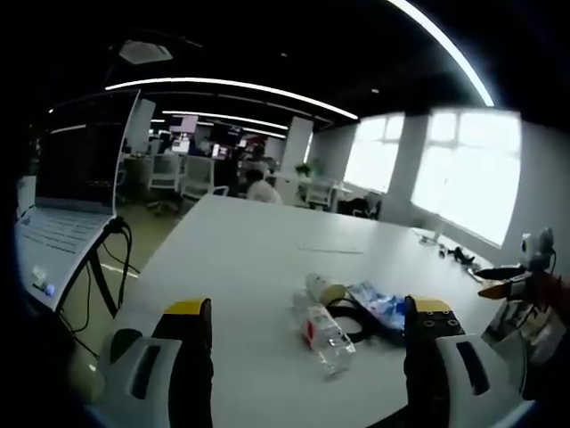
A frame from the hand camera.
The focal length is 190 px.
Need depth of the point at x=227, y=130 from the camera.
about 9.5 ft
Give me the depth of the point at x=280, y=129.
about 18.3 ft
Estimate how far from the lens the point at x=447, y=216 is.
about 6.9 ft
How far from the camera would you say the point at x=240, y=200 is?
about 3.5 ft
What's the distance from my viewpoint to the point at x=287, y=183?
about 11.0 ft
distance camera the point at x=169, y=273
about 1.1 ft
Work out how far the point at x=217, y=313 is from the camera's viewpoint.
about 1.0 ft
